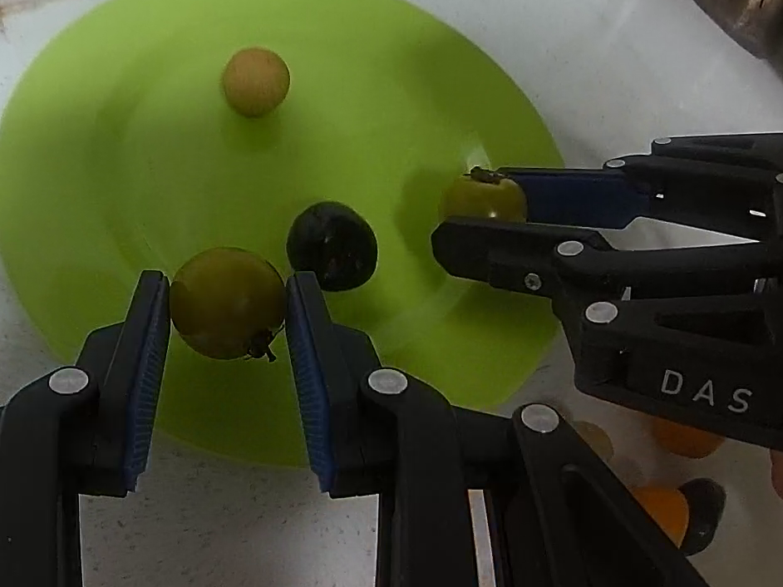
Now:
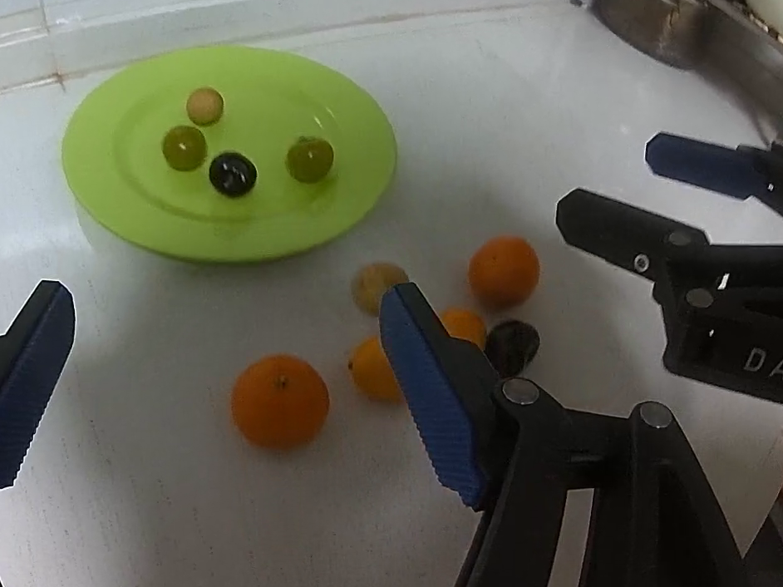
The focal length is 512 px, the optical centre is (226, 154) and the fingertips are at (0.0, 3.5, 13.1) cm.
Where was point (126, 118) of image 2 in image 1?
[117, 96]
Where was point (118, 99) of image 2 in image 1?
[99, 60]
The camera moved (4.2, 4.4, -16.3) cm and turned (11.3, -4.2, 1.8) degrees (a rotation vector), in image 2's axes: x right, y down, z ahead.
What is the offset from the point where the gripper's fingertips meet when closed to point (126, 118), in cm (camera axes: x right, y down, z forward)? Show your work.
Same point in image 1: (117, 96)
Lens distortion: small
With the camera's turn undone = (117, 96) rotated by (-11.3, 4.2, -1.8) degrees = (156, 200)
Shift in y = 200 - 118 = 82 px
Pixels from centre = 200 - 154 = 46 px
Depth = (focal length * move down - pixels from centre * move ahead) / shift = (512 * 4.4 - 46 * (-16.3)) / 82 = (2252.8 - (-749.8)) / 82 = 3002.6 / 82 = 36.6 cm
Right of the camera = (x - centre x) * depth / focal length = (126 - 226) * 36.6 / 512 = -7.1 cm
Down from the camera = (y - centre y) * depth / focal length = (118 - 154) * 36.6 / 512 = -2.6 cm
From the fingertips = (right, down, depth) - fingertips = (-7.1, -2.6, 36.6) - (0.0, 3.5, 13.1) = (-7.1, -6.1, 23.5) cm
Between the fingers? no
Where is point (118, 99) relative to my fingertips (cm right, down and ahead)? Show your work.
Same point in image 1: (99, 60)
Lens distortion: small
With the camera's turn undone = (99, 60) rotated by (-11.3, 4.2, -1.8) degrees = (139, 166)
Shift in y = 166 - 99 = 67 px
Pixels from centre = 166 - 154 = 12 px
Depth = (focal length * move down - pixels from centre * move ahead) / shift = (512 * 4.4 - 12 * (-16.3)) / 67 = (2252.8 - (-195.6)) / 67 = 2448.4 / 67 = 36.5 cm
Right of the camera ≈ -7.9 cm
Down from the camera ≈ -4.0 cm
From the fingertips = (right, down, depth) - fingertips = (-7.9, -4.0, 36.5) - (0.0, 3.5, 13.1) = (-7.9, -7.5, 23.4) cm
Between the fingers? no
